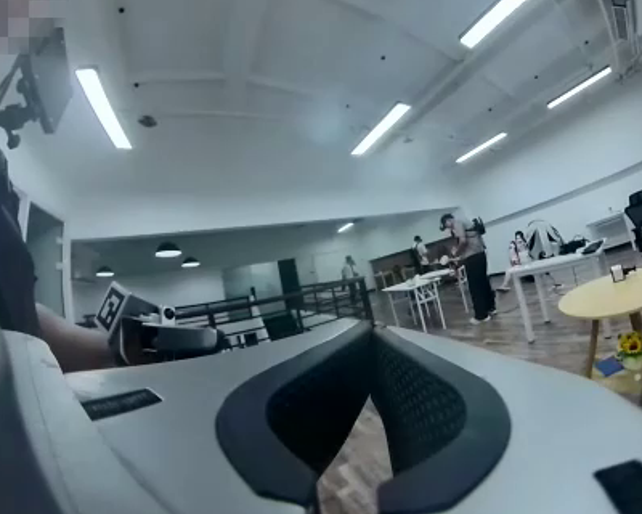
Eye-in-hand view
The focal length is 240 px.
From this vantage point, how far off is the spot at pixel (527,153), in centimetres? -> Close to 399.8cm.
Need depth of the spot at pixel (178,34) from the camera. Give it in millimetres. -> Close to 1934mm.
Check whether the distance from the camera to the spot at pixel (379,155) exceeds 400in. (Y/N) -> N
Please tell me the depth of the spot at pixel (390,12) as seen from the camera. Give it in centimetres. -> Depth: 174.3cm.
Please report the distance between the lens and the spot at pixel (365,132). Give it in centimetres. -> The camera is 426.6cm from the spot at pixel (365,132).
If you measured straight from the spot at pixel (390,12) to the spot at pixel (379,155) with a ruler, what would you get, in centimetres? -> Somewhere around 342.4cm.
